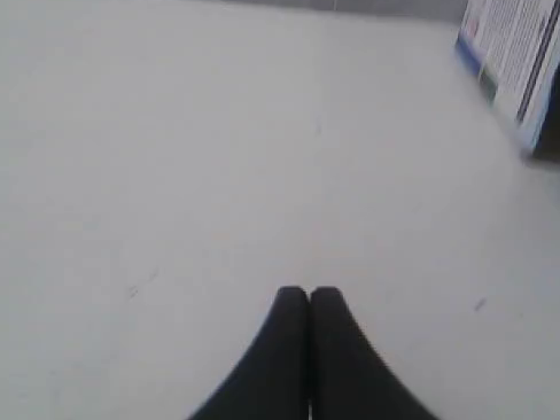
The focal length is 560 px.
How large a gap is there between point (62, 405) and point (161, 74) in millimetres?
333

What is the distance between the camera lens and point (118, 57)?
1.757 feet

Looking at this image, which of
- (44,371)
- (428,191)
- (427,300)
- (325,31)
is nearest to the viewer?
(44,371)

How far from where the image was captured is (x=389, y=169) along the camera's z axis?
450 mm

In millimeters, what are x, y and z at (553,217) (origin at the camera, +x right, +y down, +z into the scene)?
(212, 6, 435)

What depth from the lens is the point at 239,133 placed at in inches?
18.08

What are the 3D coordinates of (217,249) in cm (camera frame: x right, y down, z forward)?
(-3.9, 2.4, 35.3)

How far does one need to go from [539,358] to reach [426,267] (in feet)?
0.271

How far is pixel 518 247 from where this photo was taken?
39.6cm

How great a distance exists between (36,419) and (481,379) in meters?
0.219

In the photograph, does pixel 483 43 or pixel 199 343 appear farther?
pixel 483 43

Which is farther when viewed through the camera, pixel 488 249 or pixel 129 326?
pixel 488 249

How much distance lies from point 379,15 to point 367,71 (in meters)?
0.137

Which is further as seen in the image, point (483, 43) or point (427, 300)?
point (483, 43)

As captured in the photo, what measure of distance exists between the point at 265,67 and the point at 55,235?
0.296 meters

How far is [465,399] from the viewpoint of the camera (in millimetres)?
294

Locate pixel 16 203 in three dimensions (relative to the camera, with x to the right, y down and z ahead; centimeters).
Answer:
(-16.4, -0.4, 36.2)

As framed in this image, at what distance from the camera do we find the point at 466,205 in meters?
0.427

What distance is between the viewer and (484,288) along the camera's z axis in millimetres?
358

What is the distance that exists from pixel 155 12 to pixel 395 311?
0.474 meters

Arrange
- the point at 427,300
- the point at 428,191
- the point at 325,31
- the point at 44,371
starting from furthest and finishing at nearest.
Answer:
the point at 325,31 → the point at 428,191 → the point at 427,300 → the point at 44,371

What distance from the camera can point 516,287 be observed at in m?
0.363

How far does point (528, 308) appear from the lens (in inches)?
13.75
